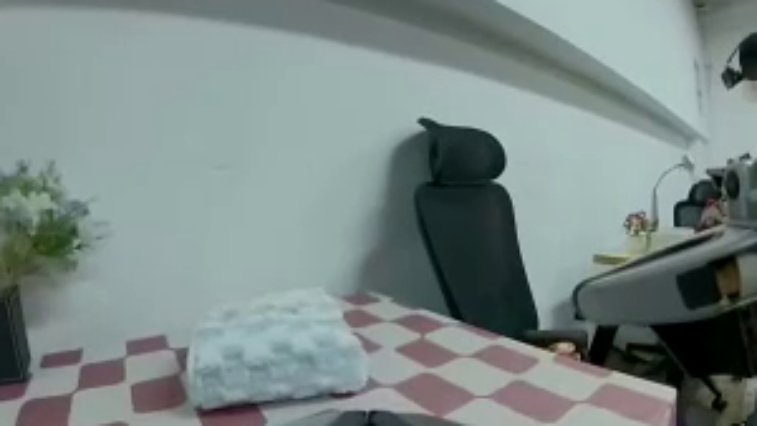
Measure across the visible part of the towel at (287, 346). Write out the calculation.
True span ≈ 18.6 cm
Edges: (187, 359), (357, 337)
Apparent span = √((357 - 187)² + (359 - 337)²) = 171 px
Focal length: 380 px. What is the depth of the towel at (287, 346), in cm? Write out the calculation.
Distance from the camera = focal length · true span / apparent span = 380 · 18.6 / 171 = 41.3 cm
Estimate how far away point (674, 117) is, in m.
2.176
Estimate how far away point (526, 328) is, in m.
0.962
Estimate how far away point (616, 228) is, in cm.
182.3
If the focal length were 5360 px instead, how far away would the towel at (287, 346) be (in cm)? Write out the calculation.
Distance from the camera = focal length · true span / apparent span = 5360 · 18.6 / 171 = 583.0 cm
